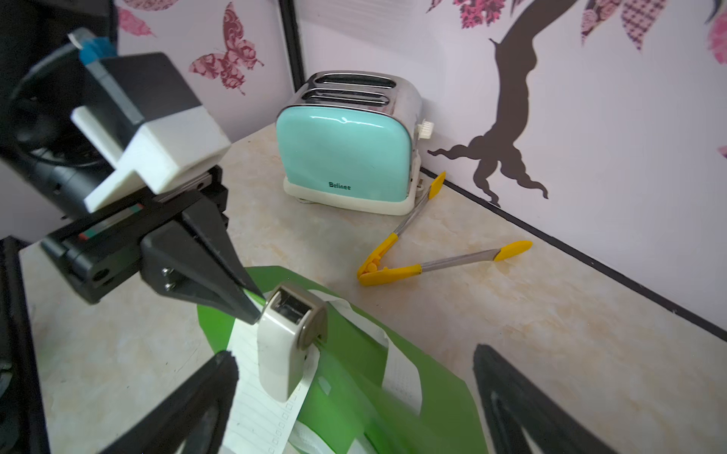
> What's the distance from the claw tips to the mint toaster in mm? Tell me briefly.
It measures 364 millimetres.
> With depth held fixed, what translation aligns the gripper with the paper at (263, 418) in mm? Tell me briefly.
Shift it 71 millimetres to the left and 127 millimetres down.
> What is the forward (approach-axis) distance from the jaw tips to the paper at (263, 418) in mm? Tell me briefly.
48 millimetres more.
